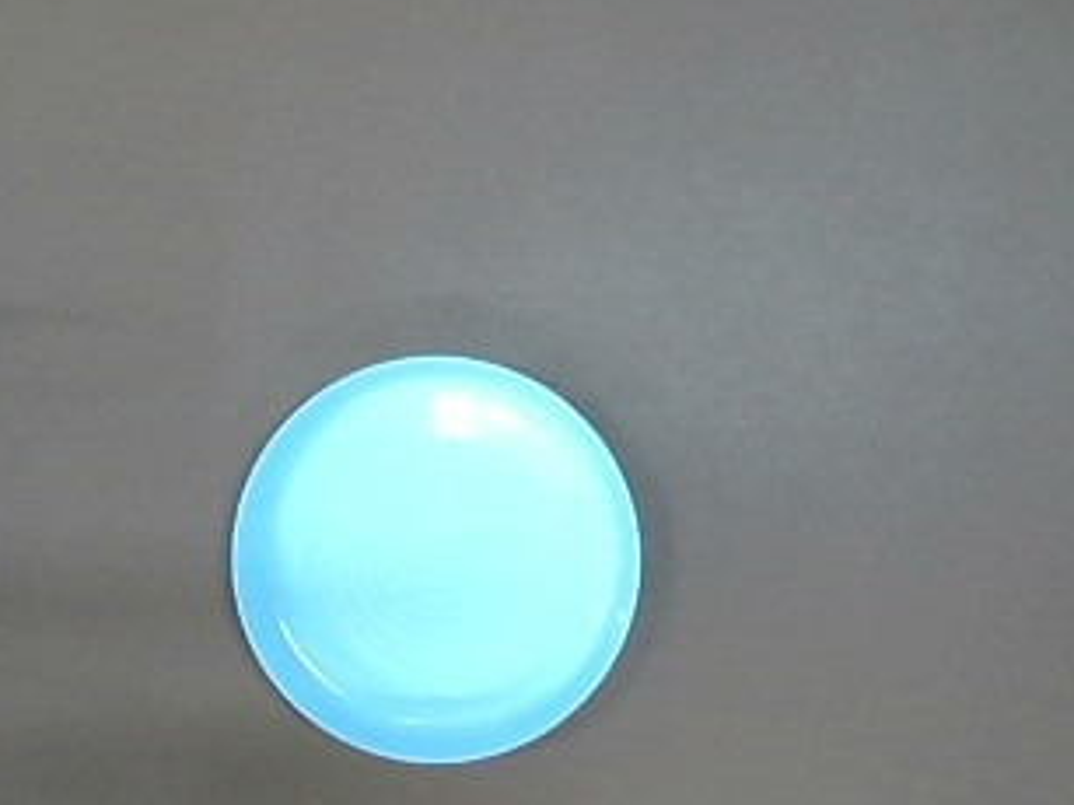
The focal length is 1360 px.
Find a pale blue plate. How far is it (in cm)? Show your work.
Pixel: (435, 554)
Endpoints: (232, 560), (638, 560)
Span in pixels = 638 − 232 = 406 px
Real span ≈ 18.5 cm
Depth = focal length × real span ÷ span in pixels = 1360 × 18.5 ÷ 406 = 62.0 cm
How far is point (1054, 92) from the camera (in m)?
0.609
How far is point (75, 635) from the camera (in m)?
0.634
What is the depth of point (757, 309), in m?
0.618
